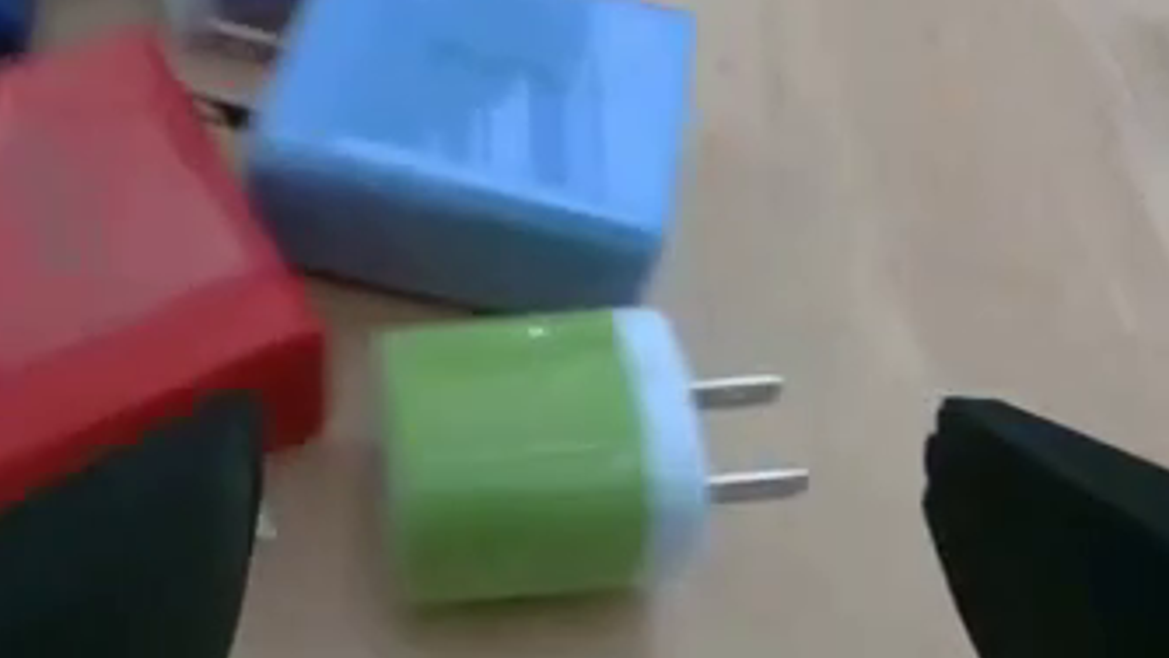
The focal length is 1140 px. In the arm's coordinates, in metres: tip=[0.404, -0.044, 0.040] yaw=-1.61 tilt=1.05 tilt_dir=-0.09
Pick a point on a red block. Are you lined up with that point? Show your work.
Red block: pixel (89, 299)
Where the gripper would land if it went straight down: (570, 492)
Error right in the image: about -0.054 m
Error up in the image: about 0.021 m
Image right, in the arm's axes = (cos(yaw), sin(yaw)) = (cos(-1.61), sin(-1.61)) = (-0.039, -0.999)
Image up, in the arm's axes = (-sin(yaw), cos(yaw)) = (0.999, -0.039)
Move = error right * image right + error up * image up = -0.054 * (-0.039, -0.999) + 0.021 * (0.999, -0.039) = (0.023, 0.053) m
New position = tip + move = (0.404, -0.044) + (0.023, 0.053) = (0.427, 0.009) m
Distance to move = sqrt(0.023^2 + 0.053^2) = 0.058 m
Lined up (within 0.02 m)? 0.058 >= 0.02, so no
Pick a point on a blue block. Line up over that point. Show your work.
Blue block: pixel (477, 106)
Where the gripper would land if it went straight down: (570, 492)
Error right in the image: about -0.010 m
Error up in the image: about 0.053 m
Image right, in the arm's axes = (cos(yaw), sin(yaw)) = (cos(-1.61), sin(-1.61)) = (-0.039, -0.999)
Image up, in the arm's axes = (-sin(yaw), cos(yaw)) = (0.999, -0.039)
Move = error right * image right + error up * image up = -0.010 * (-0.039, -0.999) + 0.053 * (0.999, -0.039) = (0.053, 0.008) m
New position = tip + move = (0.404, -0.044) + (0.053, 0.008) = (0.457, -0.036) m
Distance to move = sqrt(0.053^2 + 0.008^2) = 0.054 m
Lined up before the move (within 0.02 m)? 0.054 >= 0.02, so no
